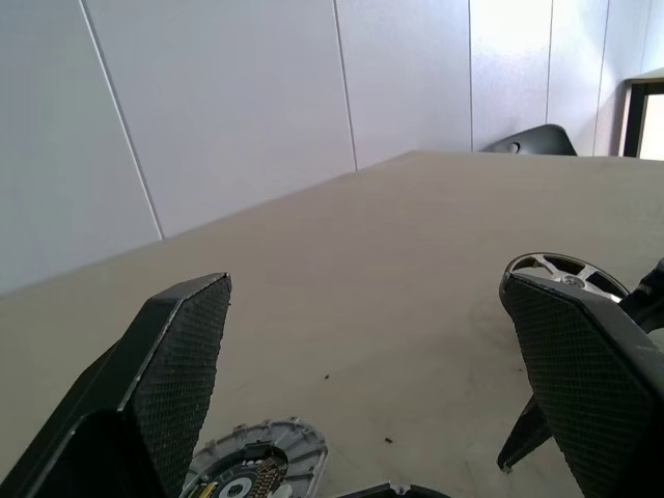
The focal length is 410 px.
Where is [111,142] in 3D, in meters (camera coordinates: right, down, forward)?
(-0.291, -0.148, 0.532)

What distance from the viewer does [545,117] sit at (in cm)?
117.1

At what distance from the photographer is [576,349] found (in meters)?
0.072

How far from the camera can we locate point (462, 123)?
37.71 inches

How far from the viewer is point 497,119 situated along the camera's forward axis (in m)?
1.036

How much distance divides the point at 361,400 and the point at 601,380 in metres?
0.178

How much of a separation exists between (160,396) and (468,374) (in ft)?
0.680

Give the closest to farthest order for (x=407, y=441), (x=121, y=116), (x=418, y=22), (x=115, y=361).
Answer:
(x=115, y=361) → (x=407, y=441) → (x=121, y=116) → (x=418, y=22)

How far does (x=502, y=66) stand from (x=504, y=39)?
0.207ft

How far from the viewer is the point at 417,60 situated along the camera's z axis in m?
0.841

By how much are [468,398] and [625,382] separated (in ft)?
0.560

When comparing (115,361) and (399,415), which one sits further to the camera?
(399,415)

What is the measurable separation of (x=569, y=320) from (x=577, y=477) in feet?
0.092

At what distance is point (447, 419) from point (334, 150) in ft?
2.060

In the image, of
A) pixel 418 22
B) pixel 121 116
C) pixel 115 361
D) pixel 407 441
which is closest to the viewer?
pixel 115 361

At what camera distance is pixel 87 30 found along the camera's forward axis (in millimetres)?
491

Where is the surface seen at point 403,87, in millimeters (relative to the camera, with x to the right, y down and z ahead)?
(147, -345, 834)

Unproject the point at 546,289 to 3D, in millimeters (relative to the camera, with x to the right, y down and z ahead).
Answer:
(43, 7, 82)

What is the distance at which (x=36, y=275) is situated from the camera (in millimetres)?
510

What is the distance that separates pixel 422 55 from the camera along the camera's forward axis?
84.6 cm

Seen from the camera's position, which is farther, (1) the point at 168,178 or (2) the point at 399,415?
(1) the point at 168,178

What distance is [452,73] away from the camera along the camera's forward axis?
908 millimetres
